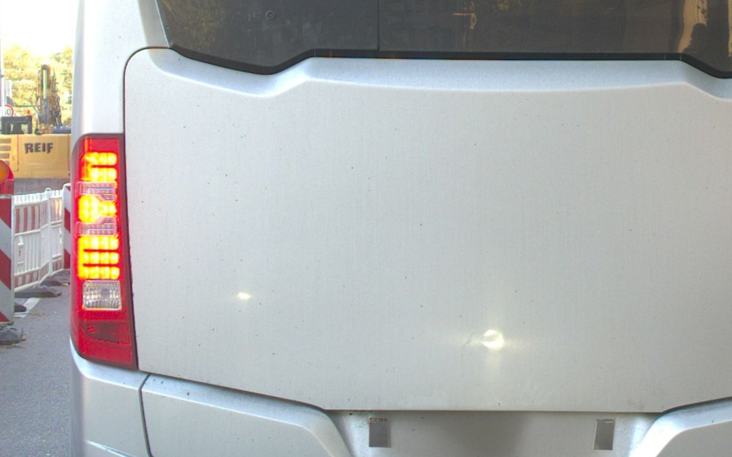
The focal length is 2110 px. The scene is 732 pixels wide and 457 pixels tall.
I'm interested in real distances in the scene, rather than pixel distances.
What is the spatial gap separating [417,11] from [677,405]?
135 centimetres

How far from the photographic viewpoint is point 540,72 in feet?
19.9

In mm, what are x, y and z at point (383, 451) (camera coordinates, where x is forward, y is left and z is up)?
(6141, -50, -645)

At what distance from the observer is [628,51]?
239 inches

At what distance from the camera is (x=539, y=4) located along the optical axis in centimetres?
608

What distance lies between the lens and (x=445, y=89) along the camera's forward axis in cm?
606

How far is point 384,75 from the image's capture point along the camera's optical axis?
240 inches

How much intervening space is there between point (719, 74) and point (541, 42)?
1.72 ft

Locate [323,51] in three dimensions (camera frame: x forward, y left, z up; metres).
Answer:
(6.06, 0.12, 0.51)

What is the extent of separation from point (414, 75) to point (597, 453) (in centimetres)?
122

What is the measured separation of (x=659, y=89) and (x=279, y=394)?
140 cm

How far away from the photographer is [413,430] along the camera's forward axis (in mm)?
6084

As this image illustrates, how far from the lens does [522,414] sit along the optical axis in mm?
6132

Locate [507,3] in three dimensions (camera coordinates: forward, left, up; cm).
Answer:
(605, -41, 64)

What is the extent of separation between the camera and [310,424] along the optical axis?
611 centimetres

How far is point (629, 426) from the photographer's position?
6.10 m

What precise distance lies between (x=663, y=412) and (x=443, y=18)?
1.29 meters

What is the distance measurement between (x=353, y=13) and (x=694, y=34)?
98cm
